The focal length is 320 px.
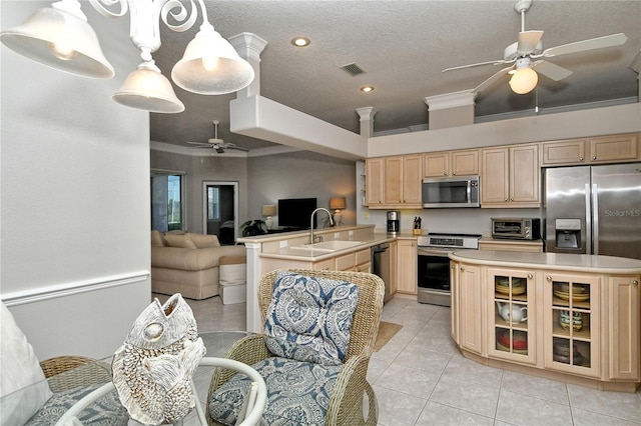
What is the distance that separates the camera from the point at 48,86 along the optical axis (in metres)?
1.85

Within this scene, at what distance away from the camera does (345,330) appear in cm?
164

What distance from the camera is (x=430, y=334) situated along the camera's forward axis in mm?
3346

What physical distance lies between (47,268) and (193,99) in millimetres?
3443

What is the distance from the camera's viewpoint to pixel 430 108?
4.69m

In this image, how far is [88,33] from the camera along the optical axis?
48.1 inches

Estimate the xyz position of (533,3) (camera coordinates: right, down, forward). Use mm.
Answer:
(1638, -1615, 2451)

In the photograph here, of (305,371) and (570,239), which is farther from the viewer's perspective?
(570,239)

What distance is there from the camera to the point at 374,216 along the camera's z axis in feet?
18.6

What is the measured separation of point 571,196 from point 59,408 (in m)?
4.72

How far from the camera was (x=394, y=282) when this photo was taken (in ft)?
15.5

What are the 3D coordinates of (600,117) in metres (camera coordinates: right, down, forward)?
(3.33, -1.14, 3.78)

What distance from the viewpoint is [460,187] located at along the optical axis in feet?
15.0

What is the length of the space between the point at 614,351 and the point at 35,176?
383 cm

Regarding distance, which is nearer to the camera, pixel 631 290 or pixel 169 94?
pixel 169 94

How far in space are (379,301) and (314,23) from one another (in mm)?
2329

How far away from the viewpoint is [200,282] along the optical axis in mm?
4703

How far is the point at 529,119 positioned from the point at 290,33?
3.29 metres

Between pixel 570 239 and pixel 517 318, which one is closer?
pixel 517 318

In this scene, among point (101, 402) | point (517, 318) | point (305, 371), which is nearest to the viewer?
point (101, 402)

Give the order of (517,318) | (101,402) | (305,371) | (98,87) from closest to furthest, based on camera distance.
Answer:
(101,402)
(305,371)
(98,87)
(517,318)

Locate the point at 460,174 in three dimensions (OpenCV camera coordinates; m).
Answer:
(2.01, -0.55, 4.58)

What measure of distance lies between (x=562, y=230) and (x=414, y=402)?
292 cm
